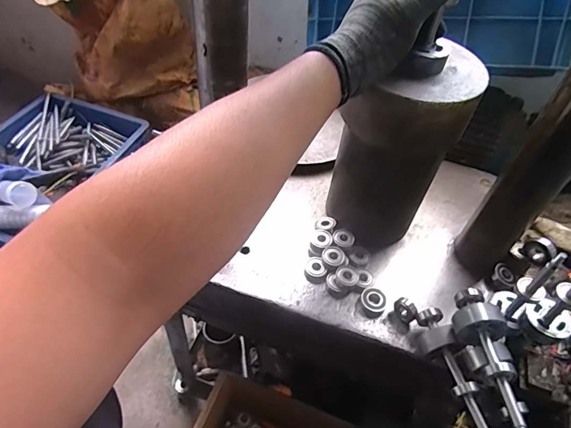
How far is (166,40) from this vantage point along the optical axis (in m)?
1.088

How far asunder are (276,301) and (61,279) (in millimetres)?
356

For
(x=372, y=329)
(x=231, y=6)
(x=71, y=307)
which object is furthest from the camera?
(x=372, y=329)

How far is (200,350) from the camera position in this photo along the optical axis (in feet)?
3.019

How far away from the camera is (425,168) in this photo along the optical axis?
49.1 centimetres

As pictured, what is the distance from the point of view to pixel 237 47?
490 millimetres

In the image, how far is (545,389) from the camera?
1.887 ft

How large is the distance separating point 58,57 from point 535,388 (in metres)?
1.703

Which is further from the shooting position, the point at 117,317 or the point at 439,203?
the point at 439,203

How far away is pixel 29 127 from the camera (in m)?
0.990

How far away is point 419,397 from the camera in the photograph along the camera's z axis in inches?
23.01

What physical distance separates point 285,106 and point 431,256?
392mm

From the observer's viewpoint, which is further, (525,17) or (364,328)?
(525,17)

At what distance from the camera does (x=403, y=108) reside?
0.411 m

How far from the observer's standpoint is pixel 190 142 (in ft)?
0.821

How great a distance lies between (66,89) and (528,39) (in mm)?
1239

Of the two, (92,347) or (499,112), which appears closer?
(92,347)

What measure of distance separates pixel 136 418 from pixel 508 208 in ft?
2.576

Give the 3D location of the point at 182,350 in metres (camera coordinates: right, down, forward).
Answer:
(-0.190, 0.252, 0.764)

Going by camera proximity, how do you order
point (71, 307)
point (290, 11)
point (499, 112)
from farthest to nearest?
point (290, 11) → point (499, 112) → point (71, 307)

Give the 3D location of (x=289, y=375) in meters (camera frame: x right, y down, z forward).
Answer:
(0.008, 0.317, 0.810)

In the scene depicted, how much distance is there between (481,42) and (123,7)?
2.573 feet

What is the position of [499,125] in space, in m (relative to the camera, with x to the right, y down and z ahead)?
(0.420, -0.174, 0.810)
